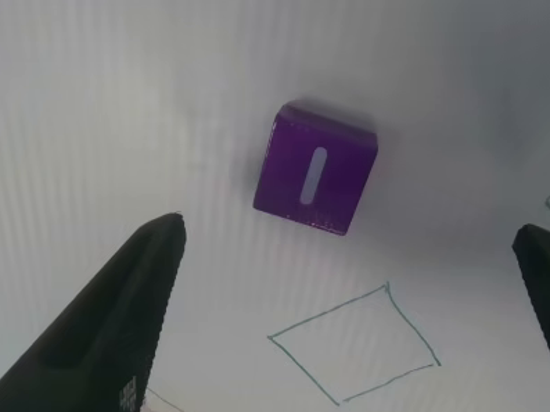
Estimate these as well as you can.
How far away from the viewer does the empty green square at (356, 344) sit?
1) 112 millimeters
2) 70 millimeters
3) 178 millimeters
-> 3
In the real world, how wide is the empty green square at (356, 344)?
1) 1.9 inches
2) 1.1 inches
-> 1
